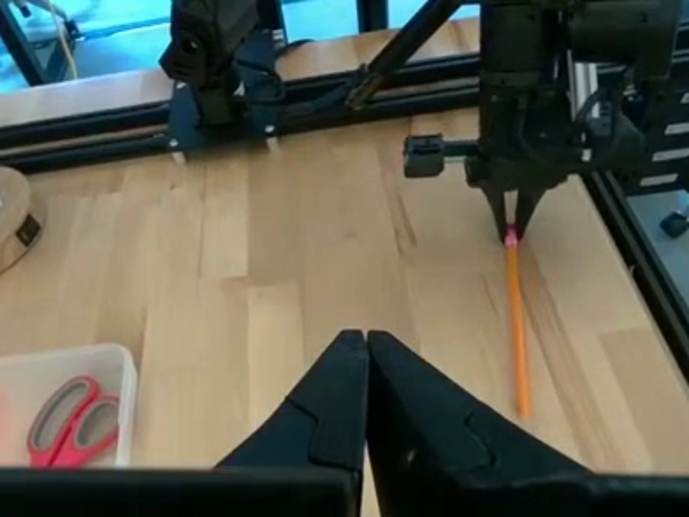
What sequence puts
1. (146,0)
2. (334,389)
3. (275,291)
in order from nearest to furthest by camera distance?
(334,389) → (275,291) → (146,0)

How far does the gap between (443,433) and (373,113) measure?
60.3 centimetres

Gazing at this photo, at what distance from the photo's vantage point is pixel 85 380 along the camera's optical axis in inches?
18.22

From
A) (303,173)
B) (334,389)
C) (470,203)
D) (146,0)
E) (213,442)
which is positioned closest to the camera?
(334,389)

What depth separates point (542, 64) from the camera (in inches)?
16.43

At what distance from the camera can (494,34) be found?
0.413 m

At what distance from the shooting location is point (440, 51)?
2.328 feet

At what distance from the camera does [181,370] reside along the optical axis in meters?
0.472

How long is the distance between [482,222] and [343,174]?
0.497 feet

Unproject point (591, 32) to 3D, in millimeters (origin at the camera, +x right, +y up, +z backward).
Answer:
(164, 151, -388)

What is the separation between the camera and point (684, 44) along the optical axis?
65.5cm

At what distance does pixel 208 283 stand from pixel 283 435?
0.476 meters

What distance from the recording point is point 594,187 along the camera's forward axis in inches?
22.05

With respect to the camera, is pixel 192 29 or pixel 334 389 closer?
pixel 334 389

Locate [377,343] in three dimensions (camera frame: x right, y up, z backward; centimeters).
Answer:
(0.6, -1.5, -10.0)

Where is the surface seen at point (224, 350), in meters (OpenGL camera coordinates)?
(-0.103, -0.079, -0.480)

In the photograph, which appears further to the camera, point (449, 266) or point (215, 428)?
point (449, 266)

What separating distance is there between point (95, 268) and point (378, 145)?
32.1cm

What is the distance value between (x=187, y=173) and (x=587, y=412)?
1.489ft

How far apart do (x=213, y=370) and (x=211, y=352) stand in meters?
0.017

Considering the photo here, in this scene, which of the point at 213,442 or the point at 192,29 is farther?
the point at 192,29

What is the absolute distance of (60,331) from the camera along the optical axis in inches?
19.93

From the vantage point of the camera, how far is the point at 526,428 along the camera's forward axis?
0.423 meters
